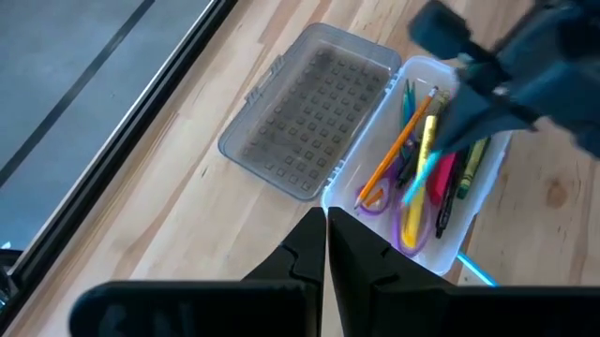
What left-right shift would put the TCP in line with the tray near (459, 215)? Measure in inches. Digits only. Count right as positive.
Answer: 6.0
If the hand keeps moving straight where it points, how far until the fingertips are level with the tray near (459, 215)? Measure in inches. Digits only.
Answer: 7.2
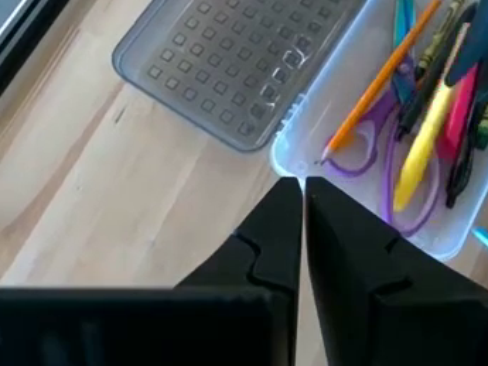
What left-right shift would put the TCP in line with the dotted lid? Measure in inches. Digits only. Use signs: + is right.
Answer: -1.0
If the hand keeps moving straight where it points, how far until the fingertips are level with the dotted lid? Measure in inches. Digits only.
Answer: 12.0
